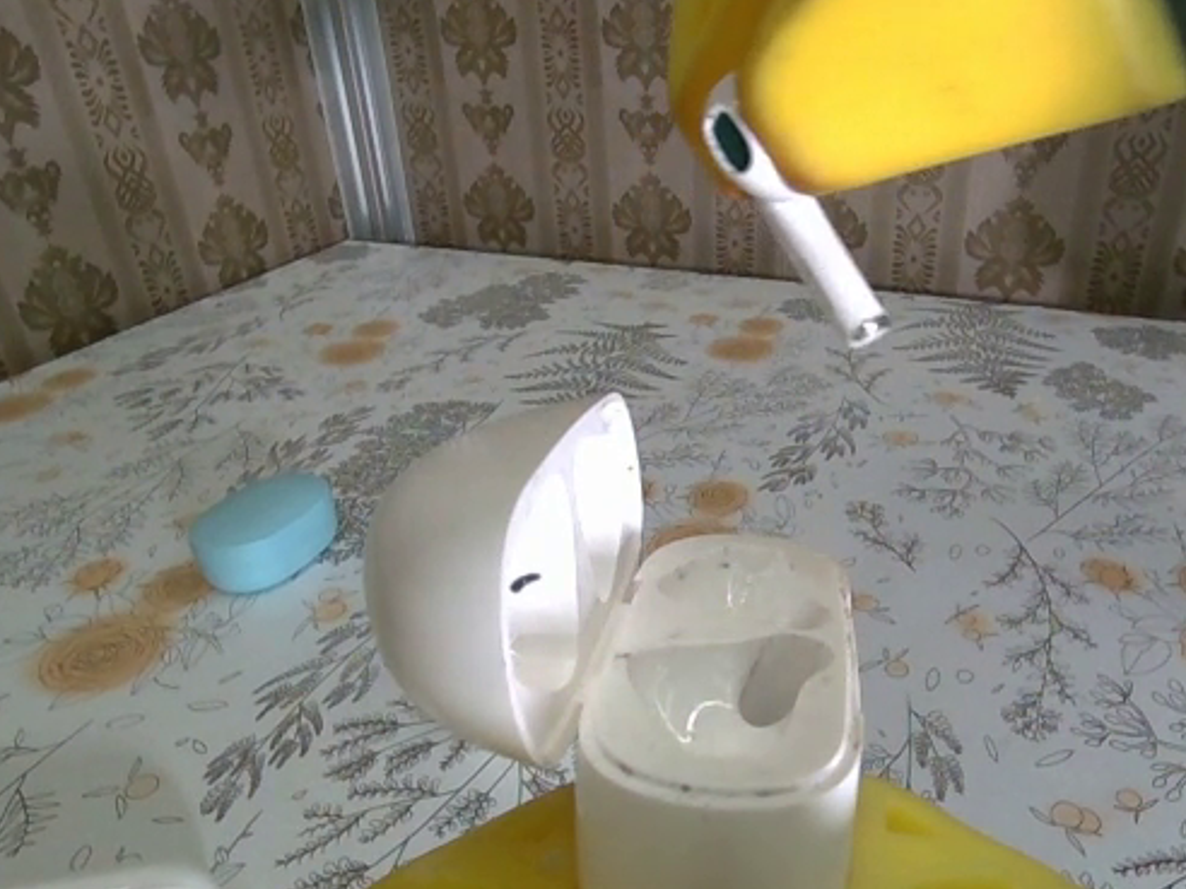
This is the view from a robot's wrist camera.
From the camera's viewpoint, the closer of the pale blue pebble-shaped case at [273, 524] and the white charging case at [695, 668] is the white charging case.
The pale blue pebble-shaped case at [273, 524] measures 0.05 m across.
